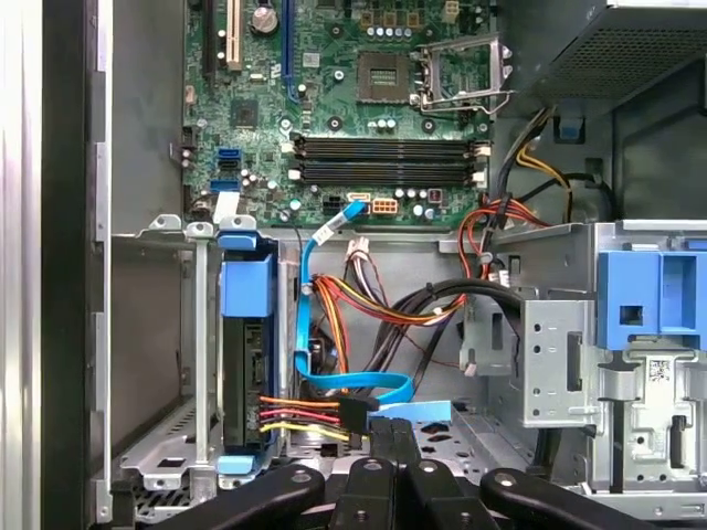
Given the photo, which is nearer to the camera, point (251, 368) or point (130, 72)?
point (251, 368)

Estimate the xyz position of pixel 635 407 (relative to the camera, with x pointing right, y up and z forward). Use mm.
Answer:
(135, -66, 207)

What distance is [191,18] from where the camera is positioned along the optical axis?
345 millimetres

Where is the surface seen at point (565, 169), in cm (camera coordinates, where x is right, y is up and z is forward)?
(17.8, 8.6, 36.5)

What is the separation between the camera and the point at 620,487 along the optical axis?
0.21 meters

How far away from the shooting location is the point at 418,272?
1.191ft

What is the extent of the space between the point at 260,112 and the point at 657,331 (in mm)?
303

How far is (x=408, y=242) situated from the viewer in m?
0.36

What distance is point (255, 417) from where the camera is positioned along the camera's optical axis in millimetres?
202

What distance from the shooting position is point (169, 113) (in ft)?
1.06

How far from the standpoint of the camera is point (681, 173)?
28.9cm

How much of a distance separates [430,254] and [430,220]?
3.0 centimetres

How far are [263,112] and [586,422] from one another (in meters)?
0.30

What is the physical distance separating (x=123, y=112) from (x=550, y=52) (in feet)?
0.86

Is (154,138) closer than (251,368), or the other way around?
(251,368)

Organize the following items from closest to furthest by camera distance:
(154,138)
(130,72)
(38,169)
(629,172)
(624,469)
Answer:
(38,169)
(624,469)
(130,72)
(154,138)
(629,172)

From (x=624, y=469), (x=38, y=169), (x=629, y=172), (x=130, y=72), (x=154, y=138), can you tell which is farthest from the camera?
(x=629, y=172)

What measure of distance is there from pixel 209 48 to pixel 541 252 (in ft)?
0.95

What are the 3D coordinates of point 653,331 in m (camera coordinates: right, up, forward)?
(0.138, -0.028, 0.198)

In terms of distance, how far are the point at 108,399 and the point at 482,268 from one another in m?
0.26

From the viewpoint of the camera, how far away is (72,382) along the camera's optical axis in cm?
18.9

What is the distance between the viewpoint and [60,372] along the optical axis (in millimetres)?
189

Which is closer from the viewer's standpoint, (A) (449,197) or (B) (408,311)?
(B) (408,311)
